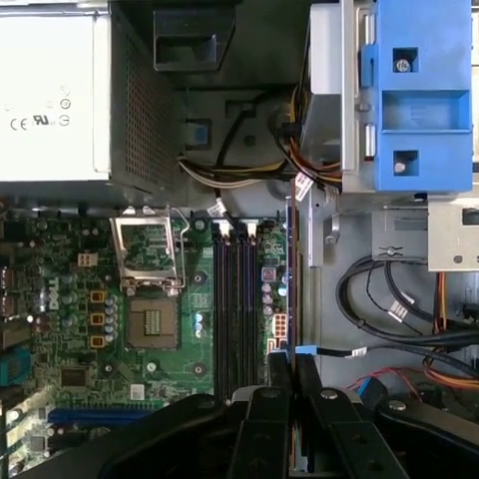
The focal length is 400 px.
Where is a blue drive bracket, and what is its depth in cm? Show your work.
Position in the image: (413, 96)
Edge pixels: (371, 96), (470, 95)
Span in the image = sqrt((470 - 371)^2 + (96 - 95)^2) = 99 px
Real span: about 4.1 cm
Distance from the camera = focal length * real span / span in the image = 400 * 4.1 / 99 = 16.6 cm
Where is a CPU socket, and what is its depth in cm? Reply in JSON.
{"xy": [151, 283], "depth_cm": 31.6}
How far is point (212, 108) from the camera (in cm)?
33.1
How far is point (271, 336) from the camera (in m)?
0.315
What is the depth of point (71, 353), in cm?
32.6
